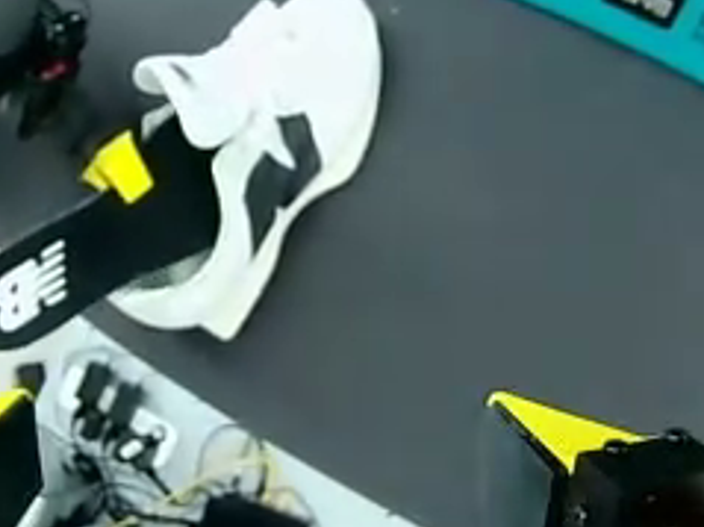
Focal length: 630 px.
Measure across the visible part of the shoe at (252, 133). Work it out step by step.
True size ≈ 24.8 cm
Endpoints: (232, 337), (266, 0)
Apparent size = √((266 − 232)² + (337 − 0)²) = 339 px
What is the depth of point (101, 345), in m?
1.24
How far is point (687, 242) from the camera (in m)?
0.38
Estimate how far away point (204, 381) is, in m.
0.48
